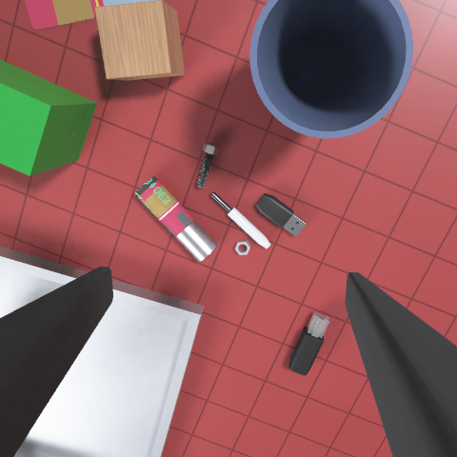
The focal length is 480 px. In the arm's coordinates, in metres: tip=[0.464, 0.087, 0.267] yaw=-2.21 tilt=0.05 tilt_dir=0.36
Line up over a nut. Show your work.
Nut: pixel (243, 251)
Where the gripper would land: (262, 173)
Error right in the picture: about -0.013 m
Error up in the picture: about -0.057 m
Picture right, in the arm's axes = (cos(yaw), sin(yaw)) = (cos(-2.21), sin(-2.21)) = (-0.597, -0.803)
Picture up, in the arm's axes = (-sin(yaw), cos(yaw)) = (0.803, -0.597)
Move = error right * picture right + error up * picture up = -0.013 * (-0.597, -0.803) + (-0.057) * (0.803, -0.597) = (-0.038, 0.044) m
Target = tip + move = (0.464, 0.087) + (-0.038, 0.044) = (0.426, 0.131) m
Length of the move = sqrt((-0.038)^2 + 0.044^2) = 0.058 m
Lined up to begin with (within 0.02 m)? 0.058 >= 0.02, so no
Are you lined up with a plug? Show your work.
Plug: pixel (280, 214)
Where the gripper would land: (262, 173)
Error right in the picture: about 0.013 m
Error up in the picture: about -0.028 m
Picture right, in the arm's axes = (cos(yaw), sin(yaw)) = (cos(-2.21), sin(-2.21)) = (-0.597, -0.803)
Picture up, in the arm's axes = (-sin(yaw), cos(yaw)) = (0.803, -0.597)
Move = error right * picture right + error up * picture up = 0.013 * (-0.597, -0.803) + (-0.028) * (0.803, -0.597) = (-0.030, 0.006) m
Target = tip + move = (0.464, 0.087) + (-0.030, 0.006) = (0.434, 0.093) m
Length of the move = sqrt((-0.030)^2 + 0.006^2) = 0.031 m
Lined up (within 0.02 m)? 0.031 >= 0.02, so no
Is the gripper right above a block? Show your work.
Block: pixel (140, 40)
Where the gripper would land: (262, 173)
Error right in the picture: about -0.070 m
Error up in the picture: about 0.080 m
Picture right, in the arm's axes = (cos(yaw), sin(yaw)) = (cos(-2.21), sin(-2.21)) = (-0.597, -0.803)
Picture up, in the arm's axes = (-sin(yaw), cos(yaw)) = (0.803, -0.597)
Move = error right * picture right + error up * picture up = -0.070 * (-0.597, -0.803) + 0.080 * (0.803, -0.597) = (0.106, 0.008) m
Target = tip + move = (0.464, 0.087) + (0.106, 0.008) = (0.570, 0.095) m
Length of the move = sqrt(0.106^2 + 0.008^2) = 0.106 m
Lined up (within 0.02 m)? 0.106 >= 0.02, so no
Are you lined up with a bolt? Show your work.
Bolt: pixel (207, 163)
Where the gripper would land: (262, 173)
Error right in the picture: about -0.038 m
Error up in the picture: about 0.007 m
Picture right, in the arm's axes = (cos(yaw), sin(yaw)) = (cos(-2.21), sin(-2.21)) = (-0.597, -0.803)
Picture up, in the arm's axes = (-sin(yaw), cos(yaw)) = (0.803, -0.597)
Move = error right * picture right + error up * picture up = -0.038 * (-0.597, -0.803) + 0.007 * (0.803, -0.597) = (0.028, 0.026) m
Target = tip + move = (0.464, 0.087) + (0.028, 0.026) = (0.492, 0.113) m
Length of the move = sqrt(0.028^2 + 0.026^2) = 0.038 m
Lined up (within 0.02 m)? 0.038 >= 0.02, so no
